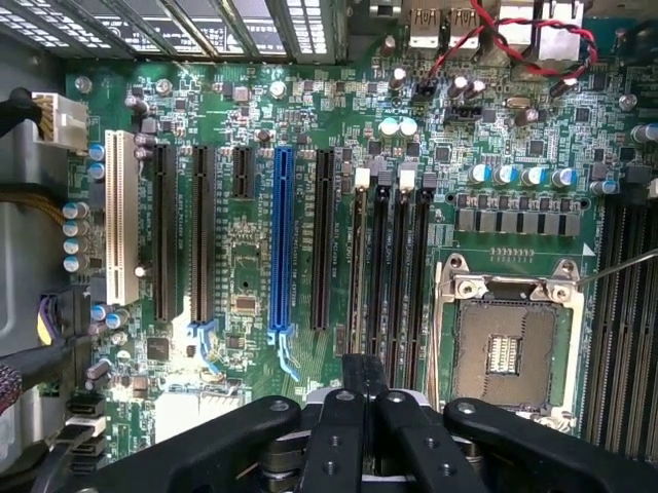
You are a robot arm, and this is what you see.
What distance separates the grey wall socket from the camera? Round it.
I can't find the grey wall socket in this picture.
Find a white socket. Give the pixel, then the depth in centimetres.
x=121, y=216, 19 cm
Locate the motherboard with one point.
x=248, y=103
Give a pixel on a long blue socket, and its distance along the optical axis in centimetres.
x=283, y=236, 20 cm
